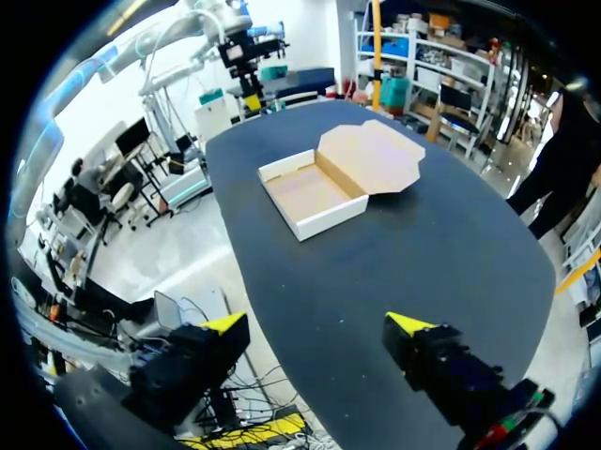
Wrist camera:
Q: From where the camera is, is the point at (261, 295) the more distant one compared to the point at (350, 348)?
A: Yep
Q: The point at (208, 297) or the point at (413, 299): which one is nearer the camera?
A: point at (413, 299)
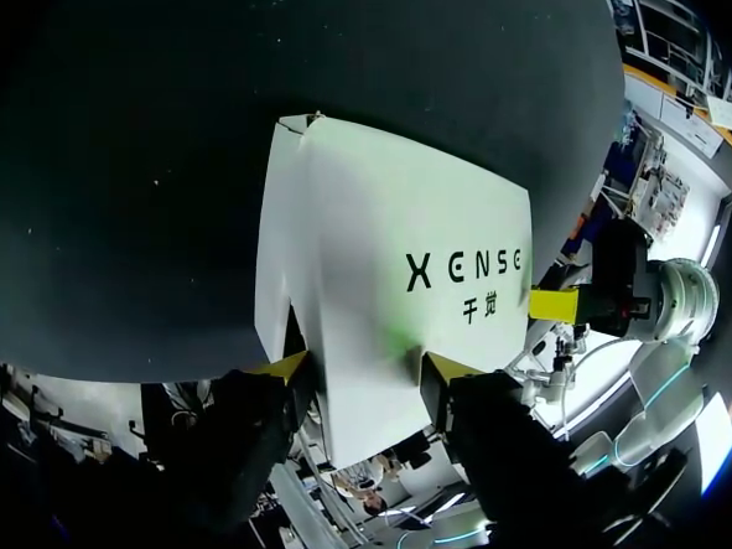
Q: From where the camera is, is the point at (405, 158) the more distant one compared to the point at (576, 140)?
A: Nope
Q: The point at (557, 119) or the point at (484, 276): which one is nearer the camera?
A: point at (484, 276)
